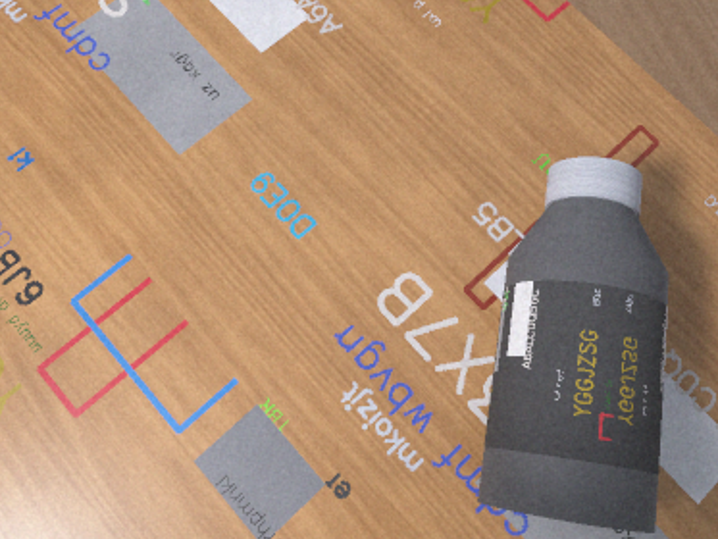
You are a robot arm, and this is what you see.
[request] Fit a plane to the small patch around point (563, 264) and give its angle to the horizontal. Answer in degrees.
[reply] 29
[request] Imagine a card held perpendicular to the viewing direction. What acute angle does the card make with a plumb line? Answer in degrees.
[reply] 76
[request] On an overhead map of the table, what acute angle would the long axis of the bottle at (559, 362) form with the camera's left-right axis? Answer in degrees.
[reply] 80
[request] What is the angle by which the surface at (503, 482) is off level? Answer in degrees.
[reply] 57
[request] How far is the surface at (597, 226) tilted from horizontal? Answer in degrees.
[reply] 30
